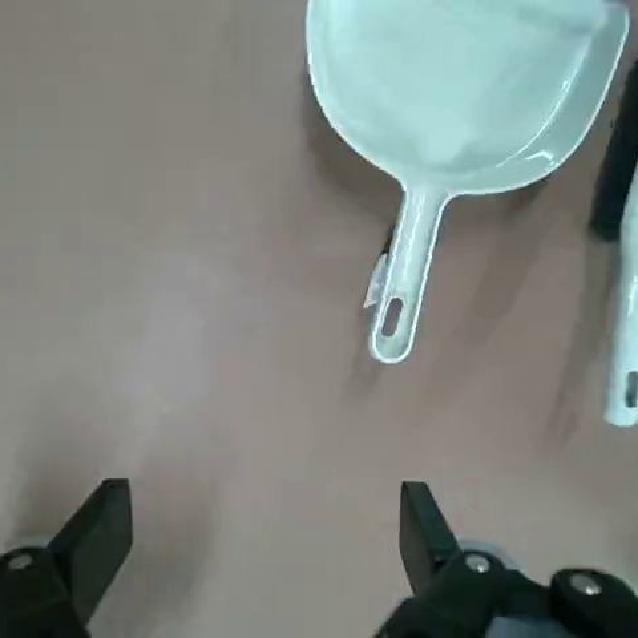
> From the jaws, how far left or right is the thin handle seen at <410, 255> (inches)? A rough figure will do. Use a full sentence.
The TCP must translate sideways to align with the thin handle seen at <410, 255>, by 3 inches to the right.
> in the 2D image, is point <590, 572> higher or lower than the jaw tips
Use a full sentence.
In the 2D image, point <590, 572> appears lower than the jaw tips.
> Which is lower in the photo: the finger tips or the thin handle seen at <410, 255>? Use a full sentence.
The finger tips are lower in the photo.
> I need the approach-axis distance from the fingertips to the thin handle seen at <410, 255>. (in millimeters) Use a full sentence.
Measured along the approach axis, the fingertips are short of the thin handle seen at <410, 255> by 226 millimeters.
